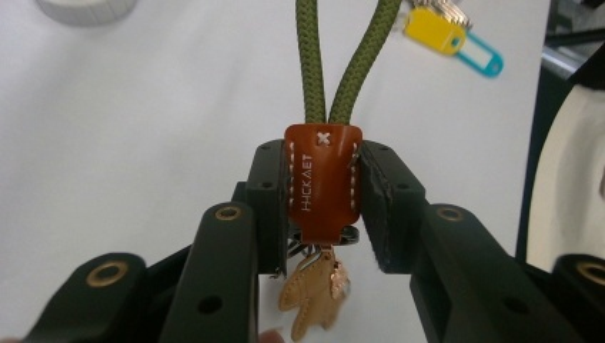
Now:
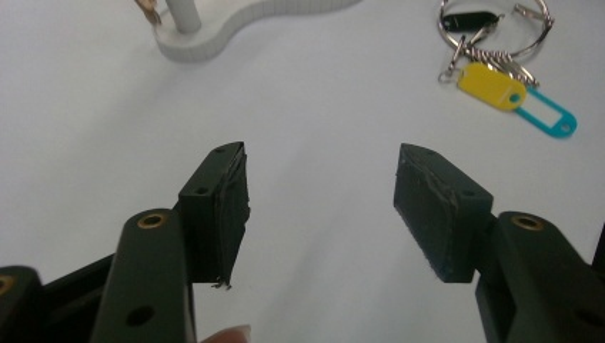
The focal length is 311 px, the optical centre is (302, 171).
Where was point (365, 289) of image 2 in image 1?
[358, 253]
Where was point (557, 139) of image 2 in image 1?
[489, 79]
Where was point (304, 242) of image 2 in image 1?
hidden
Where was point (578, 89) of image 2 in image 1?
[500, 28]
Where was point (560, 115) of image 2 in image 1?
[490, 55]
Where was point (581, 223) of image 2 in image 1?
[514, 153]
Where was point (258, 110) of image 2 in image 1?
[204, 82]
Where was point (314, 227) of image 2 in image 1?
hidden
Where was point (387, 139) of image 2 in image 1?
hidden
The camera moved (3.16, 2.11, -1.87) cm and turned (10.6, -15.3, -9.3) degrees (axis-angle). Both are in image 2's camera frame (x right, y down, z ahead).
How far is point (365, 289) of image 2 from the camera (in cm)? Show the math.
Same point in image 1: (358, 253)
Lens distortion: small
Corrected for the turn = (358, 253) rotated by (-10.6, 15.3, 9.3) degrees = (436, 346)
Shift in x = 436 − 365 = 71 px
Pixels from centre = 436 − 302 = 134 px
Depth = (focal length × move right − pixels from centre × move ahead) ÷ shift = (311 × 3.16 − 134 × (-1.87)) ÷ 71 = (982.76 − (-250.58)) ÷ 71 = 1233.34 ÷ 71 = 17.4 cm
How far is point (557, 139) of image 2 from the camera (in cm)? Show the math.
Same point in image 1: (489, 79)
Lens distortion: small
Corrected for the turn = (489, 79) rotated by (-10.6, 15.3, 9.3) degrees = (629, 170)
Shift in x = 629 − 557 = 72 px
Pixels from centre = 629 − 302 = 327 px
Depth = (focal length × move right − pixels from centre × move ahead) ÷ shift = (311 × 3.16 − 327 × (-1.87)) ÷ 72 = (982.76 − (-611.49)) ÷ 72 = 1594.25 ÷ 72 = 22.1 cm
